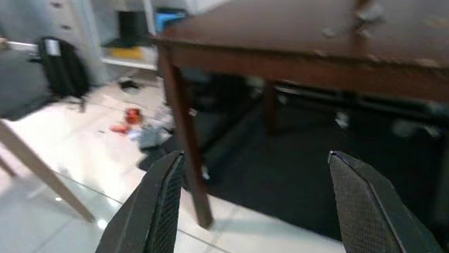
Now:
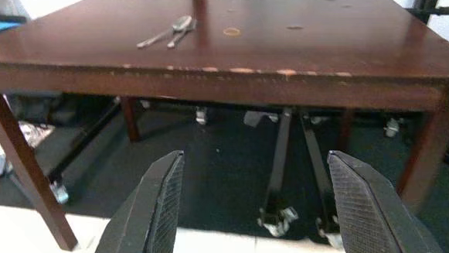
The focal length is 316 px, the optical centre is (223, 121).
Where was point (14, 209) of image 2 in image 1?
hidden
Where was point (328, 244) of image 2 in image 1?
out of view
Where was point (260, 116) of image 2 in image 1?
[413, 127]
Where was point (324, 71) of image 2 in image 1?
out of view
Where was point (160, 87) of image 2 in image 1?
[352, 79]
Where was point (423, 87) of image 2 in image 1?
out of view
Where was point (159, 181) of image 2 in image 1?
on the gripper
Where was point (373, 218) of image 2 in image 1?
on the gripper
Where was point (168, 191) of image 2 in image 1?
on the gripper
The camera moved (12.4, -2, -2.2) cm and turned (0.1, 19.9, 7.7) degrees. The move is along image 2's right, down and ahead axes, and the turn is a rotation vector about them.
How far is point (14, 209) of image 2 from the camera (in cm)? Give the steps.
In image 1: hidden, so can't triangulate
Estimated depth ≈ 108.1 cm
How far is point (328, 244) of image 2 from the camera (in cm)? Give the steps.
In image 1: out of view, so can't triangulate
Estimated depth ≈ 91.5 cm
